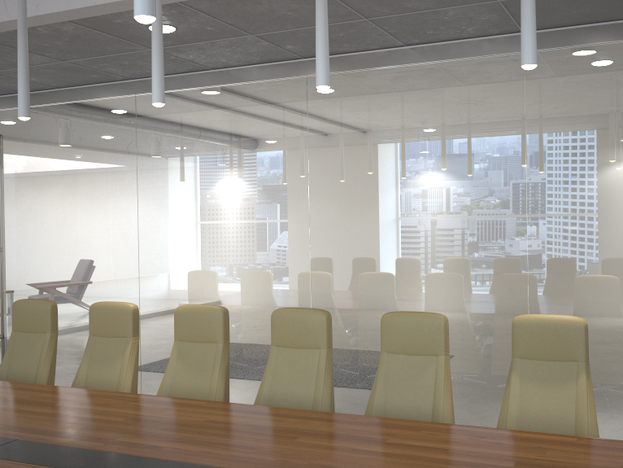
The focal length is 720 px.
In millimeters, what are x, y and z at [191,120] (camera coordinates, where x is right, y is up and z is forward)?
(-1201, 1144, 7306)

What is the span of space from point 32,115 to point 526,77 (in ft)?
17.9

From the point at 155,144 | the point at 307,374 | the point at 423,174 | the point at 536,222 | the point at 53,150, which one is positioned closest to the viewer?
the point at 307,374

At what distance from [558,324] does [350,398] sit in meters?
2.86

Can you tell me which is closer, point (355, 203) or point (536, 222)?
point (536, 222)

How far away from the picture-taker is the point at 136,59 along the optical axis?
22.0 ft

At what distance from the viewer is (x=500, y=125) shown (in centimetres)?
592

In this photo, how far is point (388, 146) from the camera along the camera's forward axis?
6.37 m

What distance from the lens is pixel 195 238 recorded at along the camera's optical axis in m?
7.31

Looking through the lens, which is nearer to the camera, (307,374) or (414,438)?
(414,438)

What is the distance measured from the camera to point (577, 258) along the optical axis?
567 centimetres

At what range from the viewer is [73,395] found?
4.71m

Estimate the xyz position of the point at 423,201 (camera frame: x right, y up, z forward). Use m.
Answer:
(0.97, 0.28, 6.24)

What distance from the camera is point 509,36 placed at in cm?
585

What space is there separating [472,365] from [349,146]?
2.21m

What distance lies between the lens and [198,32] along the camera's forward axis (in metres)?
5.78

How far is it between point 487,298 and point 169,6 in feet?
11.1

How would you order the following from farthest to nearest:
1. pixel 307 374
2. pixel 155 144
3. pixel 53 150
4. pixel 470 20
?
pixel 53 150, pixel 155 144, pixel 470 20, pixel 307 374

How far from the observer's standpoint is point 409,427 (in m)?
3.74

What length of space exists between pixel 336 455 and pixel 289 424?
1.94 ft

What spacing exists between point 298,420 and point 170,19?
314 centimetres

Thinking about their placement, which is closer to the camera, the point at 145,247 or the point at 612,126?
the point at 612,126

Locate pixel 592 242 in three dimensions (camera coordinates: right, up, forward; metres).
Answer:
(2.23, -0.07, 5.62)
